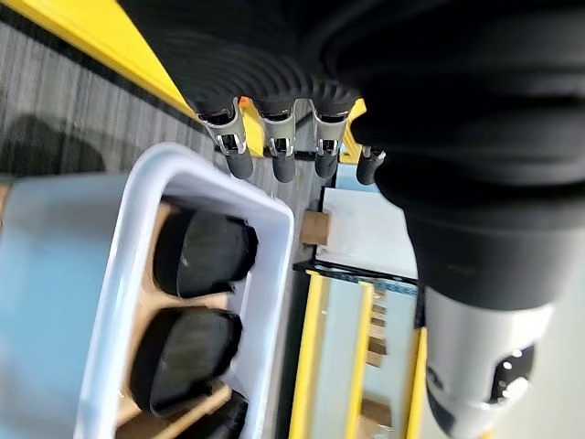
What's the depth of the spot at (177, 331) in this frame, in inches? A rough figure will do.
13 in

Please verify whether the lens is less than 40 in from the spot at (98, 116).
Yep

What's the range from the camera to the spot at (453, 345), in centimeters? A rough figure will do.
6 cm

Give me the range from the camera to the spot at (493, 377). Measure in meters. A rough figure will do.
0.06 m

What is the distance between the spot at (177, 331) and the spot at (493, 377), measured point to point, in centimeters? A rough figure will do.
35 cm

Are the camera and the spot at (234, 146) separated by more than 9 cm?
Yep

